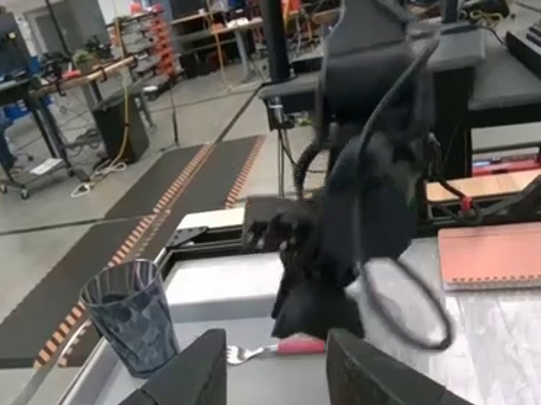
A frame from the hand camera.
**Coming at the cup from the side nearest the gripper: is that from the left or right in the image?**
Right.

**Does moving the cup to the image centre require increasing its x-coordinate?**
Yes.

